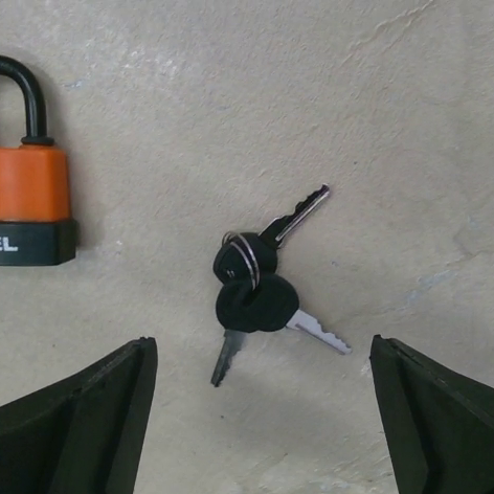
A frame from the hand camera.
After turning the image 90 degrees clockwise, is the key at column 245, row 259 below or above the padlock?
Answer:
below
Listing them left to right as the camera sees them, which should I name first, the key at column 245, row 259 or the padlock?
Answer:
the padlock
